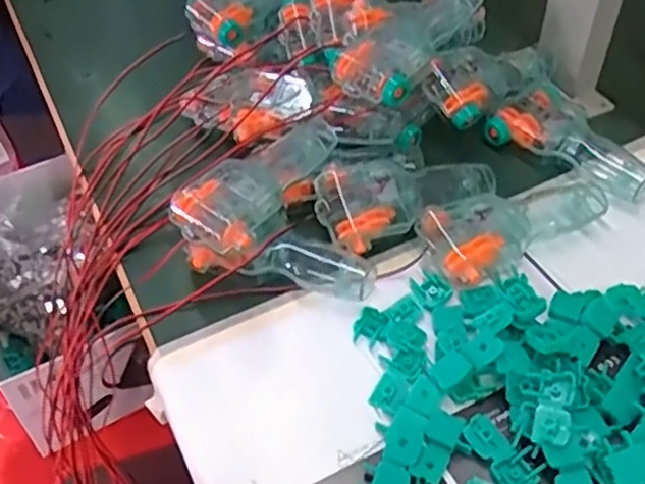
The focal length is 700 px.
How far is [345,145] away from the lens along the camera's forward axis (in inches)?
19.54

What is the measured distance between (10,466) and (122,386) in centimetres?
15.5

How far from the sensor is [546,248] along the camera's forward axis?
0.47 meters

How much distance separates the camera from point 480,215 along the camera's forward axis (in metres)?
0.46

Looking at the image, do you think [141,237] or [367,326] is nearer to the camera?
[367,326]

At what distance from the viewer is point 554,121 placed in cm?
51.3

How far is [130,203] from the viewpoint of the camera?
505 millimetres

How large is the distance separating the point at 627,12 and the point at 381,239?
0.40 meters

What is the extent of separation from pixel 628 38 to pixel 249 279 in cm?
47.7

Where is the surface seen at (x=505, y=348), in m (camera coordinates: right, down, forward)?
(0.102, 0.059, 0.392)

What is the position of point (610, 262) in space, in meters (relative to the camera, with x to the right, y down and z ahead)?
(0.188, 0.013, 0.463)

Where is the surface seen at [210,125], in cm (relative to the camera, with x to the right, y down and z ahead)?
(-8.5, -8.8, 53.5)

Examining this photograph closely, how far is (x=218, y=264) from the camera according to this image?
1.496ft

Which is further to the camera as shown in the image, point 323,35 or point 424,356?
point 323,35

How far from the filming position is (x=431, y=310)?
437 mm

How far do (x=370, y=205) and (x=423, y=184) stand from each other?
0.161 ft

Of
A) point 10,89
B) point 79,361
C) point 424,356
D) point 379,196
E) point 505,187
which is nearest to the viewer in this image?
point 424,356

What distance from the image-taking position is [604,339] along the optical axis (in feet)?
1.34

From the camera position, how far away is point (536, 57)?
0.58 metres

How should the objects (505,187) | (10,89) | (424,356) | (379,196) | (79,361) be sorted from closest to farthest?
(424,356), (379,196), (505,187), (79,361), (10,89)

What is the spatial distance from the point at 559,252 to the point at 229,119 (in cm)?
25.2

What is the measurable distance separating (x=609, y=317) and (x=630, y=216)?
101mm

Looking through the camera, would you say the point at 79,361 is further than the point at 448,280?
Yes
